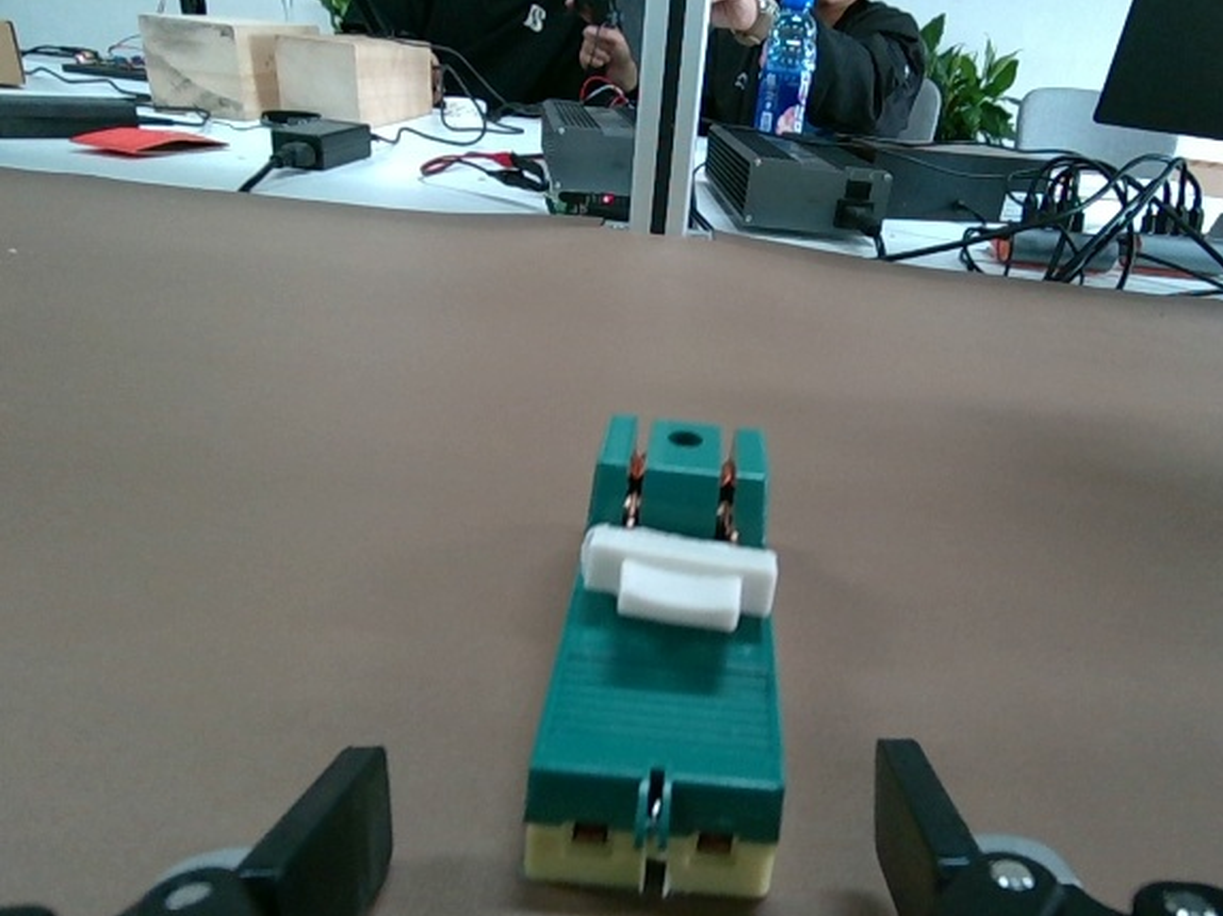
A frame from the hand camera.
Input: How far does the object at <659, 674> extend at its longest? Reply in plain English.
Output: It comes to about 4.1 inches.
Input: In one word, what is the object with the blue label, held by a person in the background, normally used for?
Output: Drinking
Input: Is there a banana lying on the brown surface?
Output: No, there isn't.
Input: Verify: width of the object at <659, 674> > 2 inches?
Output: no
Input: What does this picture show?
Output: A green knife switch with a white handle sits on a brown surface between two black gripper fingers, with people and electronic equipment at a white table behind it.
